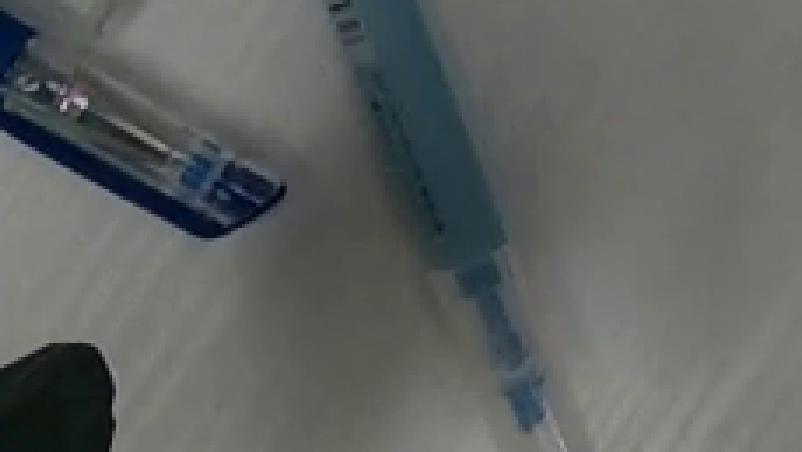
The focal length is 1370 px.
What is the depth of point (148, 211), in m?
0.176
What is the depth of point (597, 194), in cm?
18.6
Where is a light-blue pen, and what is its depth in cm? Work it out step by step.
Position in the image: (397, 71)
Edges: (361, 93), (443, 62)
Size in the image = sqrt((443 - 361)^2 + (93 - 62)^2) = 88 px
True size: about 1.1 cm
Depth = focal length * true size / size in the image = 1370 * 1.1 / 88 = 17.1 cm
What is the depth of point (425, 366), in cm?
18.9
